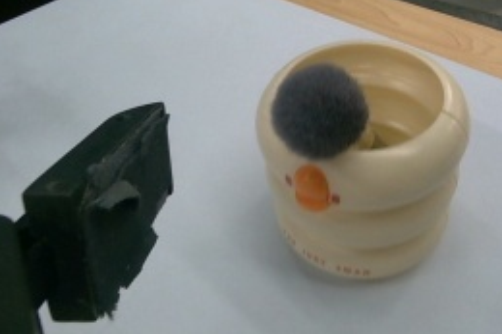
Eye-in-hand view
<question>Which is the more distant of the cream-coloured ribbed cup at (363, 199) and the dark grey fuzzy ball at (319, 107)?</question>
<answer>The cream-coloured ribbed cup lies farther out.</answer>
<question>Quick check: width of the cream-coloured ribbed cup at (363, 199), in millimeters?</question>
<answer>That'd be about 88 millimeters.</answer>
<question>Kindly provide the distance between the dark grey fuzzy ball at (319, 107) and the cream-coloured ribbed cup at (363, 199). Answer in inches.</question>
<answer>2.1 inches or so.</answer>
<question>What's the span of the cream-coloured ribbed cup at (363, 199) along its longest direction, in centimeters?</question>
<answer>I'd guess 12.5 centimeters.</answer>
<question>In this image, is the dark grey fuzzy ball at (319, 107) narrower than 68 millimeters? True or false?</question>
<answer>True</answer>
